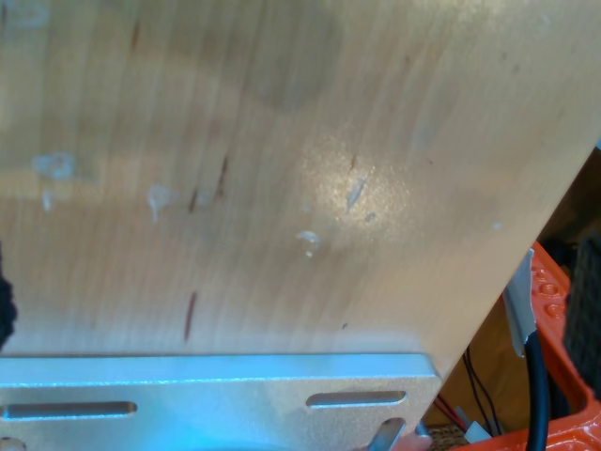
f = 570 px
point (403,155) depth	13.1 cm
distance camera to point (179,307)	14.1 cm
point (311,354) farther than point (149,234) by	3.8 cm
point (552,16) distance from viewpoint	12.0 cm
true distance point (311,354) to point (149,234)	6.3 cm
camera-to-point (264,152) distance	12.1 cm
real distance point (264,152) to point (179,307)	4.7 cm
